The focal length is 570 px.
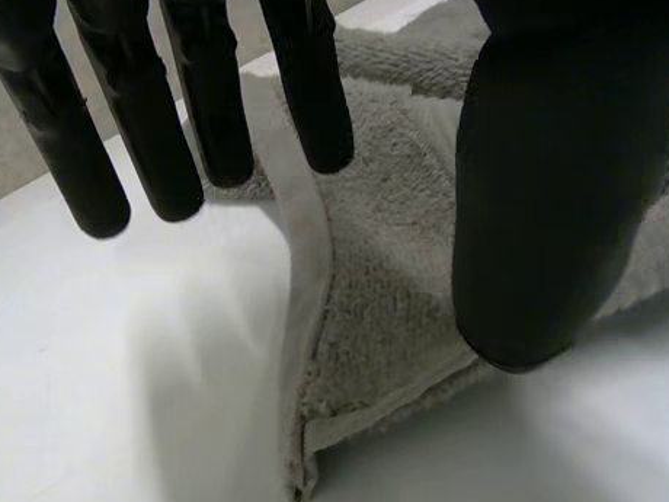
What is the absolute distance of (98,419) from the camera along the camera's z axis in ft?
0.641

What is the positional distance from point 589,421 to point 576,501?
20 mm

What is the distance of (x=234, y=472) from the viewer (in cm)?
15.3

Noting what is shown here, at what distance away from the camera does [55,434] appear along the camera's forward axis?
0.652 ft

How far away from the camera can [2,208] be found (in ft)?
1.881

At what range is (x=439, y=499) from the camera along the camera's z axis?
124 mm

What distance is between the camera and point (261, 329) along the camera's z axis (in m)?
0.206

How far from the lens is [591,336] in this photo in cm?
14.7

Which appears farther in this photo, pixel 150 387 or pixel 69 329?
pixel 69 329

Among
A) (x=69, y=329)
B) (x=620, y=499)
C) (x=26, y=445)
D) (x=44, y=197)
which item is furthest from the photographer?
(x=44, y=197)

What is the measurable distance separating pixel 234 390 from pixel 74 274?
0.622ft

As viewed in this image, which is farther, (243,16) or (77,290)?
(243,16)

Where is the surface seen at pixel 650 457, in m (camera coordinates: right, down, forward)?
(0.064, 0.042, 0.118)

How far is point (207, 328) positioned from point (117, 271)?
11.0 centimetres

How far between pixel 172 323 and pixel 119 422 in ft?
0.172

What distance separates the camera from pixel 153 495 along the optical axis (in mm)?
156

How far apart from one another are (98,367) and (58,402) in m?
0.020

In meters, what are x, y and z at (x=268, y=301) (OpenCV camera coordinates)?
(-0.026, 0.020, 0.219)

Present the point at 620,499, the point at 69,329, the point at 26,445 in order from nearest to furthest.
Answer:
the point at 620,499
the point at 26,445
the point at 69,329

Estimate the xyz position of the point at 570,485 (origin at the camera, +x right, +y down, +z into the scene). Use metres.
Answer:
(0.048, 0.048, 0.118)

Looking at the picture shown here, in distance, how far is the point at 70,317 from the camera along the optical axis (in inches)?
10.89

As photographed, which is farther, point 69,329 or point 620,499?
point 69,329
